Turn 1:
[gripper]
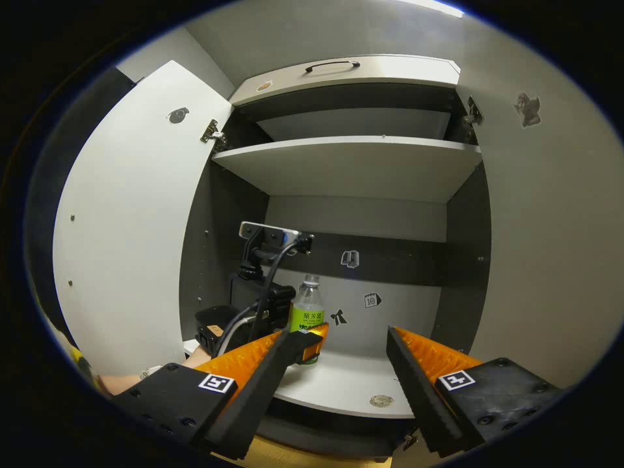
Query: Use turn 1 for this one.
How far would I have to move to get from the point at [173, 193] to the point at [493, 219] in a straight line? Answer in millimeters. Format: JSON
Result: {"result_mm": 461}
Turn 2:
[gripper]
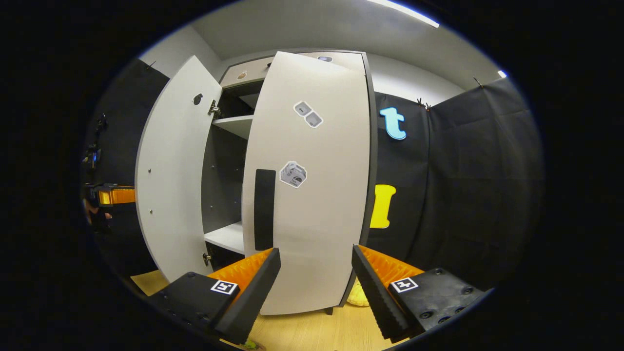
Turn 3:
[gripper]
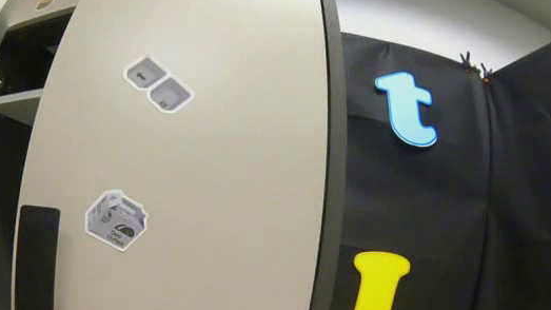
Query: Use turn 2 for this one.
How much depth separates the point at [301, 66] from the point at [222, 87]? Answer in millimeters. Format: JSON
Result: {"result_mm": 75}
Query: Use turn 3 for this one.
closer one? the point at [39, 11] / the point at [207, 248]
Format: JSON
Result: {"result": "point at [207, 248]"}
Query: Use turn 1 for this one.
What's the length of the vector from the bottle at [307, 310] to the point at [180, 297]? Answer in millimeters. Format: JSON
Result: {"result_mm": 248}
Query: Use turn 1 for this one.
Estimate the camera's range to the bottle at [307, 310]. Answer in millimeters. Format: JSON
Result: {"result_mm": 343}
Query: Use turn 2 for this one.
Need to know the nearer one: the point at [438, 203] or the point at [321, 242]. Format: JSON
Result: {"result": "point at [321, 242]"}
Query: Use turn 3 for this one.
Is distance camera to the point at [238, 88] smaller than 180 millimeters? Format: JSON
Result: {"result": false}
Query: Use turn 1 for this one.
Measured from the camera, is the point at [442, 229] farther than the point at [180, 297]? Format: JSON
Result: {"result": true}
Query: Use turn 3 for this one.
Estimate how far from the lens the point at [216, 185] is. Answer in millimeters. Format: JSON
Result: {"result_mm": 271}
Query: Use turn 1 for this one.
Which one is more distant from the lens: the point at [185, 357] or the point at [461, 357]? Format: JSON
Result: {"result": "point at [185, 357]"}
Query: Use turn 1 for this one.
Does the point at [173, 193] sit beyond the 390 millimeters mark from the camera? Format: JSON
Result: {"result": false}
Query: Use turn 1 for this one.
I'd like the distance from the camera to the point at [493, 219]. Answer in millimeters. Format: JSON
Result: {"result_mm": 162}
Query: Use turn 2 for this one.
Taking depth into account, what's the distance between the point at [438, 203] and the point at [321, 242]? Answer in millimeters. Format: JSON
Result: {"result_mm": 911}
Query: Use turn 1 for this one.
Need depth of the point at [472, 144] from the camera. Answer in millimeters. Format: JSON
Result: {"result_mm": 215}
